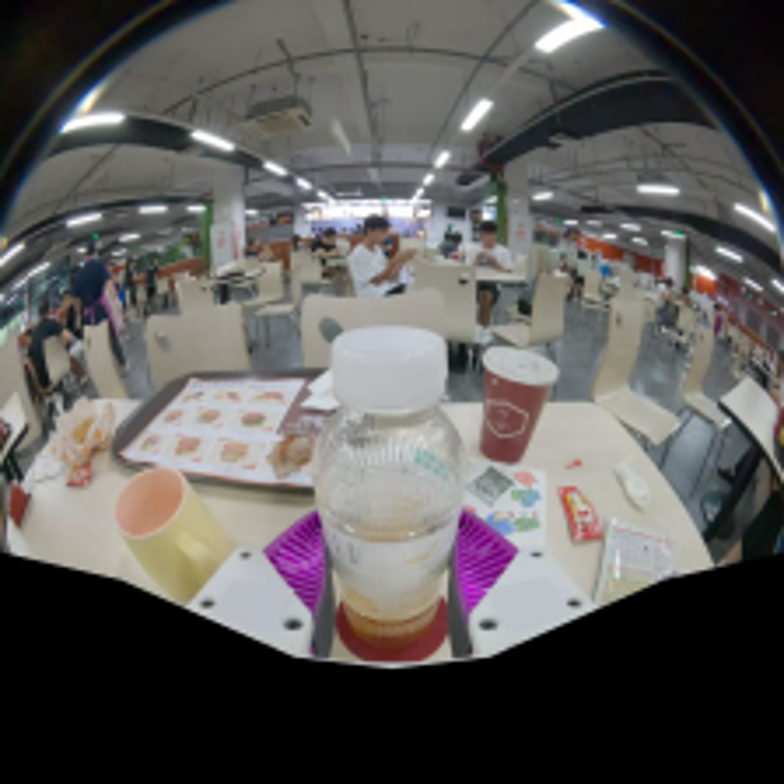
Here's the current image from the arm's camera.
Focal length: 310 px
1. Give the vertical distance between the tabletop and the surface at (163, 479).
About 3.0 inches
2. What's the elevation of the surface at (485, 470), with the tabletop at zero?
About 0.0 inches
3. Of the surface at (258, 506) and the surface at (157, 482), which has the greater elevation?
The surface at (157, 482)
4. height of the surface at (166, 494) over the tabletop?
About 2.3 inches
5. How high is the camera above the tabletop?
About 9.9 inches
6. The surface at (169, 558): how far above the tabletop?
About 2.5 inches
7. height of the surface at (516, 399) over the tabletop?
About 3.7 inches
